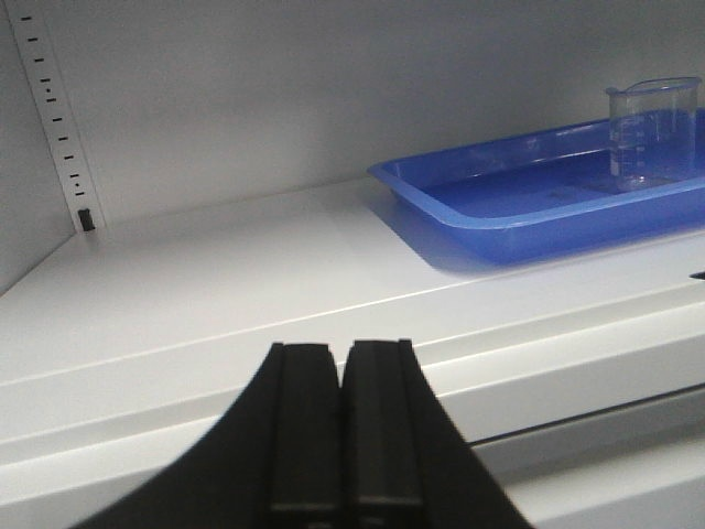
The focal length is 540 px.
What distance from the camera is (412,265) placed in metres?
0.330

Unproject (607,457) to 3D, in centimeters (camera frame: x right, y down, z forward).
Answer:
(11.5, 9.4, 23.6)

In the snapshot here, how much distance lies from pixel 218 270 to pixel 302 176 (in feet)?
0.836

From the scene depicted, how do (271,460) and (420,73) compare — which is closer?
(271,460)

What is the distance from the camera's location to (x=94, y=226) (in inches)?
23.33

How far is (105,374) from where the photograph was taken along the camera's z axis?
261 mm

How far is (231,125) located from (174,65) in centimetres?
8.2

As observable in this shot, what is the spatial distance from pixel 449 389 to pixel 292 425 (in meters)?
0.142

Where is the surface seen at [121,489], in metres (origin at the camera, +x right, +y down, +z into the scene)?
(-0.080, 0.092, 0.201)

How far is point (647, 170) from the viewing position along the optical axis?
389 mm

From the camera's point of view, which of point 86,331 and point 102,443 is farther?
point 86,331

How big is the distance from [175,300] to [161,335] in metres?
0.051

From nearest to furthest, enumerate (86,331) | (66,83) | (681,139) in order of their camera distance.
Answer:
(86,331)
(681,139)
(66,83)

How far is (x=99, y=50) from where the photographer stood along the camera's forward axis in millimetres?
551

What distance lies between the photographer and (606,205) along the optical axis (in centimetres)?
28.1

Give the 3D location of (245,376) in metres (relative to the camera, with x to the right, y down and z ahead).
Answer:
(-0.042, 0.060, 0.240)

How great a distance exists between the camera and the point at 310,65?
0.590 metres

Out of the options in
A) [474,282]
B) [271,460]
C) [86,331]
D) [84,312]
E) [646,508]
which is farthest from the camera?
[84,312]

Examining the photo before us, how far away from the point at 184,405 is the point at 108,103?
1.427 feet

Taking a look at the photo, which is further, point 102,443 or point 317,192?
point 317,192

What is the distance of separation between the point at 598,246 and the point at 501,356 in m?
0.116

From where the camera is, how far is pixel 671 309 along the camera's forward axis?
241 mm

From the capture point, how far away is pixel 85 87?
21.96 inches
